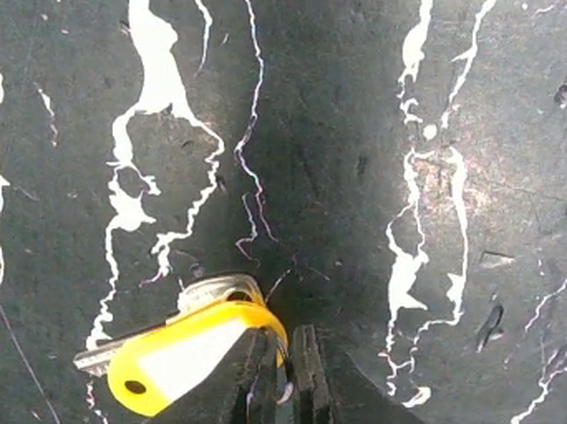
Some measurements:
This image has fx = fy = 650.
Prompt: how far between pixel (423,219) and pixel (276,303)
In inches, please. Format: JSON
Response: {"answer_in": 1.6}

Prompt: how far between pixel (330,45) and pixel (363,302)
In inches, please. Format: JSON
Response: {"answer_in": 2.4}

Prompt: how far between pixel (141,27) and pixel (488,174)
In inches, please. Format: JSON
Response: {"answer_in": 3.1}

Prompt: Could you estimate how much farther pixel (363,302) is from the camera than pixel (370,404) in inches? Format: JSON
Response: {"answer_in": 2.5}

Prompt: Hey, which is nearer the camera, pixel (330,45) or pixel (276,303)? Format: JSON
Response: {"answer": "pixel (330,45)"}

Prompt: How far off is pixel (423,219) from whoever took this picture in inches? Format: JSON
Response: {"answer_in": 5.7}

Prompt: Quick one: depth of pixel (141,27) in inches? Format: JSON
Response: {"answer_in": 5.2}

